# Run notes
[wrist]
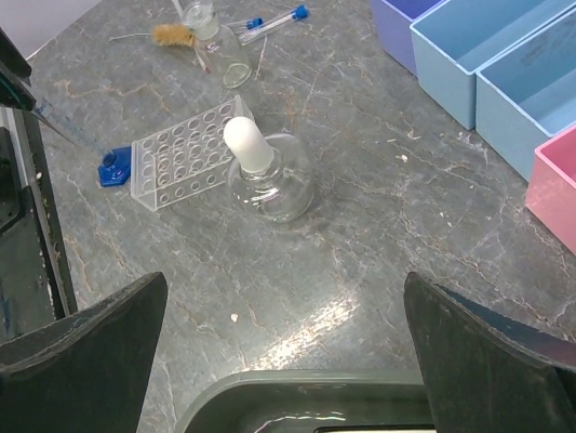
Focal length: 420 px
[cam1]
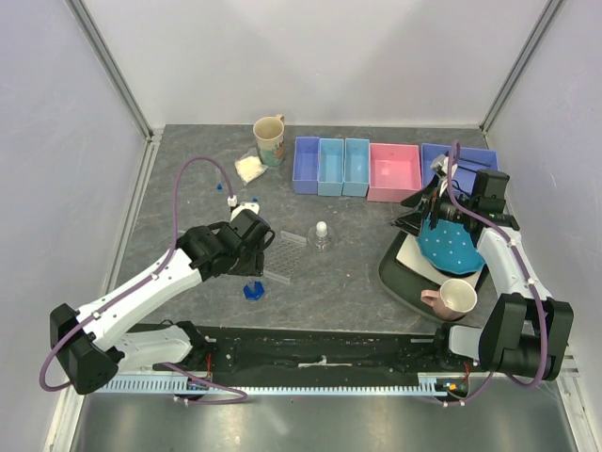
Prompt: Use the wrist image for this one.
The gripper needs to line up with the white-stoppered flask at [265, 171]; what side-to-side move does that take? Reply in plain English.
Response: Close to 17 millimeters left.

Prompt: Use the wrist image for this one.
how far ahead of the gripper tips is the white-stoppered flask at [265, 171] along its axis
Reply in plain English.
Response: Approximately 179 millimeters.

